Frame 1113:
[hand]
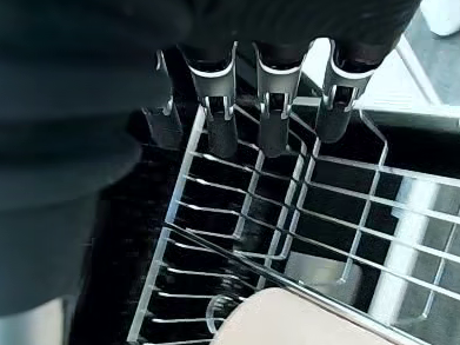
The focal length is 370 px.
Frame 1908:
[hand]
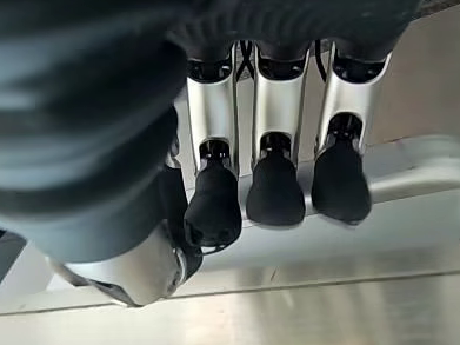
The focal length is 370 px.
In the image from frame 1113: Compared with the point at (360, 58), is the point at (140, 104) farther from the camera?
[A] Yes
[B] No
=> B
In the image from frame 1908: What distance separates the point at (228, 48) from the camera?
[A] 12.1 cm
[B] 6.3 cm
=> A
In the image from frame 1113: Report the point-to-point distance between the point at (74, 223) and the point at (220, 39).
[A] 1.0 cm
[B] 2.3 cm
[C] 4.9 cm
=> C
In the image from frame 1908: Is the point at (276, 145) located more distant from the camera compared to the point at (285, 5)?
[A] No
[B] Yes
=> B
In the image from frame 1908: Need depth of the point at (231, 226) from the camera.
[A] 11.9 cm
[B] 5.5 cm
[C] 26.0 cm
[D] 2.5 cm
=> A
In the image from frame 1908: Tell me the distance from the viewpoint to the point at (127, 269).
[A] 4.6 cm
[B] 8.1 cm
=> B
